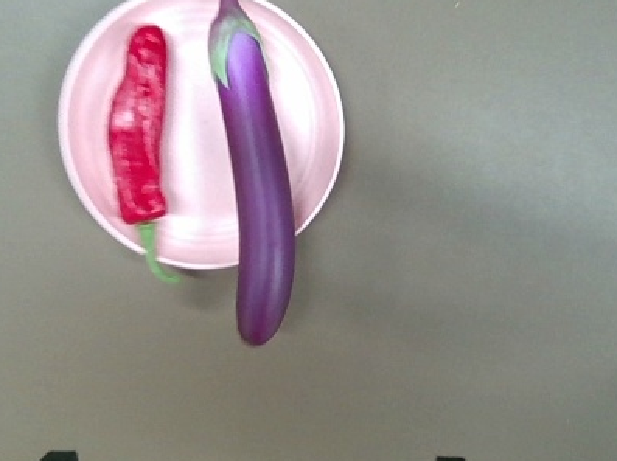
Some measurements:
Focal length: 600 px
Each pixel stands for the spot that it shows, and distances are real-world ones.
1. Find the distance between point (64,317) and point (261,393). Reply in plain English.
About 17.4cm.
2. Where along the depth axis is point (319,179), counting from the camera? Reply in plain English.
About 45.3cm from the camera.
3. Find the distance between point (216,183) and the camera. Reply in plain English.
About 45.8cm.
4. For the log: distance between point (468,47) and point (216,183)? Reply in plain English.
Roughly 21.6cm.
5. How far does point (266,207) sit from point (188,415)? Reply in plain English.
The distance is about 21.6cm.
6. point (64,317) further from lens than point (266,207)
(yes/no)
Yes
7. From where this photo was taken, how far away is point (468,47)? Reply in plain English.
It's 46.3cm away.
